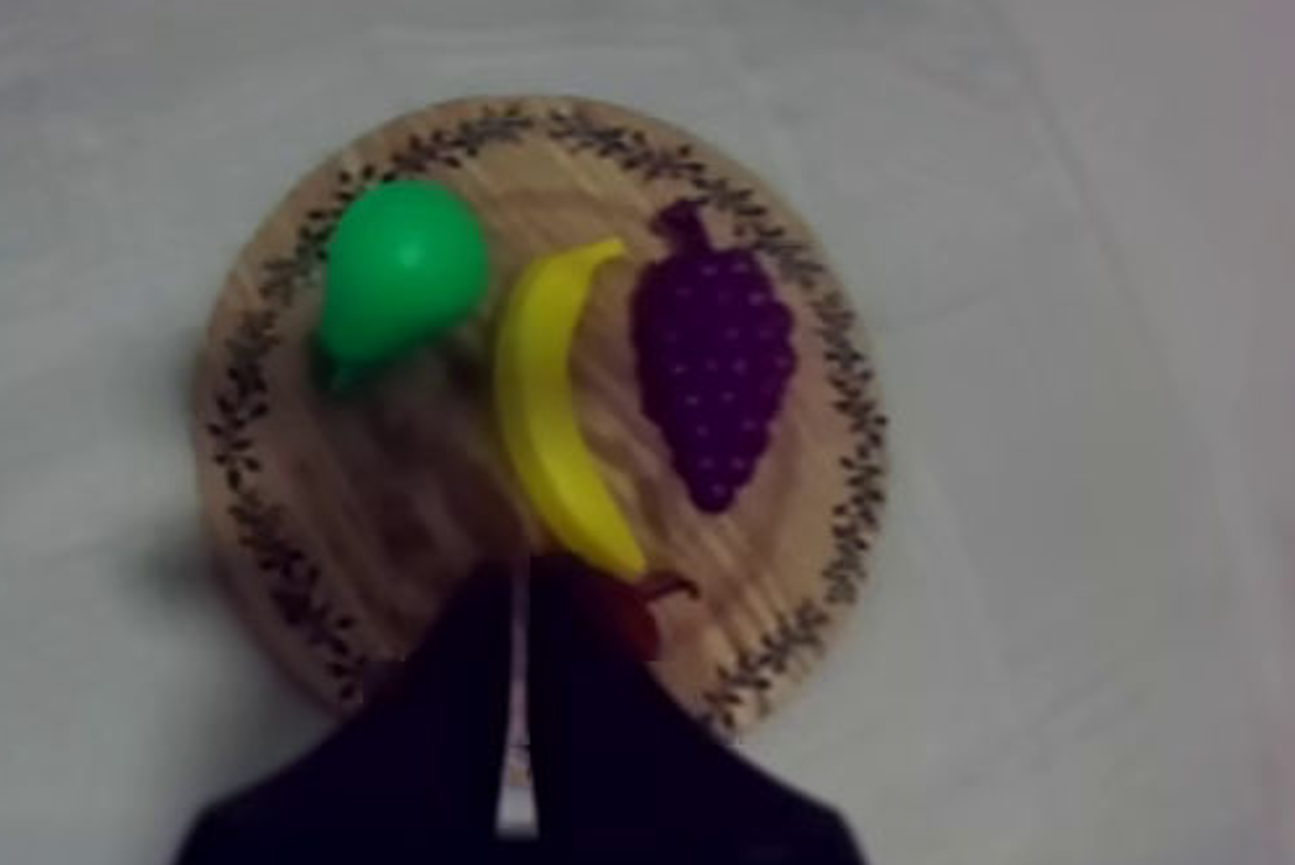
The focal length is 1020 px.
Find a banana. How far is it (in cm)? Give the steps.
Location: (554, 442)
Endpoints: (554, 255), (577, 555)
Size in pixels = sqrt((577 - 554)**2 + (555 - 255)**2) = 301 px
Actual size ~ 12.3 cm
Depth = focal length * actual size / size in pixels = 1020 * 12.3 / 301 = 41.7 cm
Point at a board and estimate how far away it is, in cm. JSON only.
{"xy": [411, 495], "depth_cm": 41.5}
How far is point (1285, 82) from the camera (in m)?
0.407
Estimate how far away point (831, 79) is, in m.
0.501
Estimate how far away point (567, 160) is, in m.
0.453
